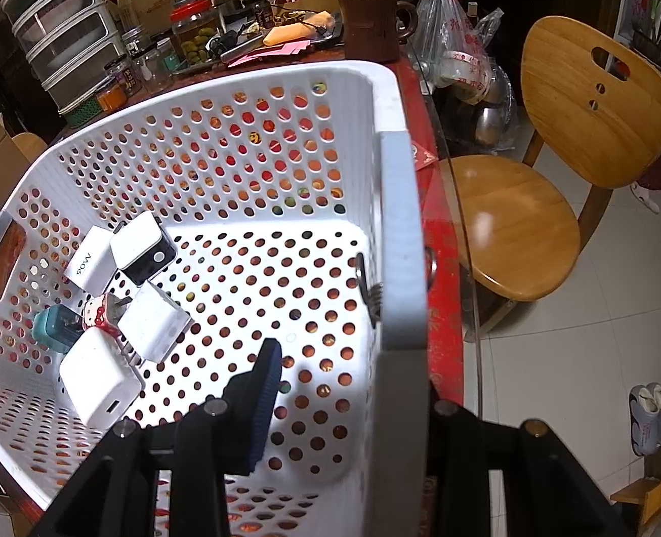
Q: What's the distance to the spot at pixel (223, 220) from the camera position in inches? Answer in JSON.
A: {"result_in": 9.4}
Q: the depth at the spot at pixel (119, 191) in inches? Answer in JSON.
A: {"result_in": 8.6}
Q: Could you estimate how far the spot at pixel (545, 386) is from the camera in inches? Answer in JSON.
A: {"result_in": 30.6}
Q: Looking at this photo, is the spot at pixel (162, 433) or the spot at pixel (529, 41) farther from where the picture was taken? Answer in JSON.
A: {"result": "spot at pixel (529, 41)"}
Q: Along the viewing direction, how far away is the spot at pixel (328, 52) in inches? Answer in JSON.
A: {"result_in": 17.2}
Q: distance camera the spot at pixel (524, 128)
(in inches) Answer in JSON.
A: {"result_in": 29.7}
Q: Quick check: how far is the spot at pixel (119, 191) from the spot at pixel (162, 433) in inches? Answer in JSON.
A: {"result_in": 9.1}
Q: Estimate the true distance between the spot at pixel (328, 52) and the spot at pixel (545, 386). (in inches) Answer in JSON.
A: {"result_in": 42.3}
